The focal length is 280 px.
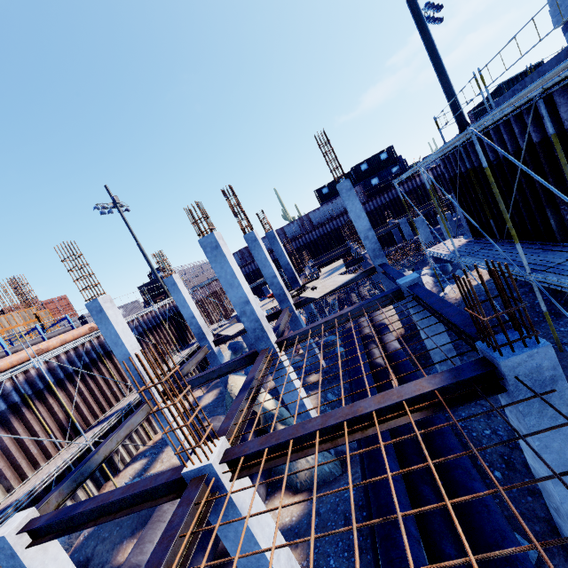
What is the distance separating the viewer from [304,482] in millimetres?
9180

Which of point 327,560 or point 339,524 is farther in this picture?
point 339,524

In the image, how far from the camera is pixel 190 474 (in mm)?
4641

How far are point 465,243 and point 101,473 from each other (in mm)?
19824

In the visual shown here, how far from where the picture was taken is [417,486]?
219 inches

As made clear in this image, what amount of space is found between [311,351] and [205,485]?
10307 mm

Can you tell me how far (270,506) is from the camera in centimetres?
878

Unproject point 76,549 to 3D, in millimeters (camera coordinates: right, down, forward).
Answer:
(-7154, 9177, 9805)

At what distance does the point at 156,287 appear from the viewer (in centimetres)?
3011

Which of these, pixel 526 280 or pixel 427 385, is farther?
pixel 526 280

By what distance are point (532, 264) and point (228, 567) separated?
1078 cm

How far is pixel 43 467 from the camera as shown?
1131cm

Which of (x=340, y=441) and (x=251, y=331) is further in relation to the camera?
(x=251, y=331)

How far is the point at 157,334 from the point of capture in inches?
817

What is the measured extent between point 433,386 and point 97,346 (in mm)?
17411

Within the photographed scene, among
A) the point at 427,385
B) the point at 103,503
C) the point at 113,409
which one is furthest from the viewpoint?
the point at 113,409

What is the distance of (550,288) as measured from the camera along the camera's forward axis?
9.43 metres

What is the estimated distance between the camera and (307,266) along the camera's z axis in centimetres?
2884

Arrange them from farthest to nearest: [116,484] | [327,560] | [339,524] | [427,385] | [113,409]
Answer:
[113,409] > [116,484] > [339,524] > [327,560] > [427,385]

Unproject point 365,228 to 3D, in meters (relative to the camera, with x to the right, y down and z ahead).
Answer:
(3.72, -2.54, 13.02)

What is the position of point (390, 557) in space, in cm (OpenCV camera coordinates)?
(154, 395, 410)

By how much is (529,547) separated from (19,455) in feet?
51.3

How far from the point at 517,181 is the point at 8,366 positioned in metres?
21.1
